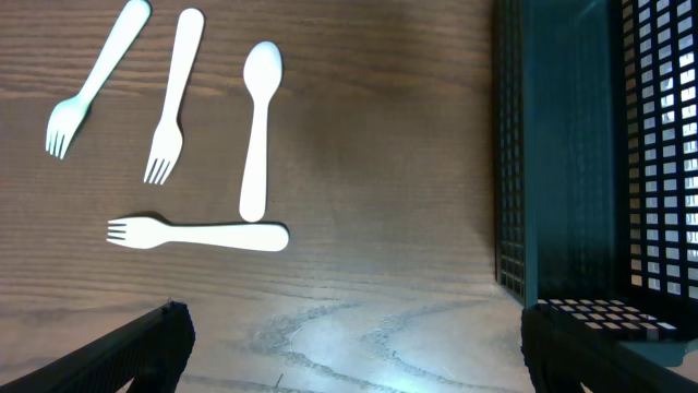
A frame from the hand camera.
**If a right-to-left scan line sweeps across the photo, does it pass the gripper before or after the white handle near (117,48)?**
before

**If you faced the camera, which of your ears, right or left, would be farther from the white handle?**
left

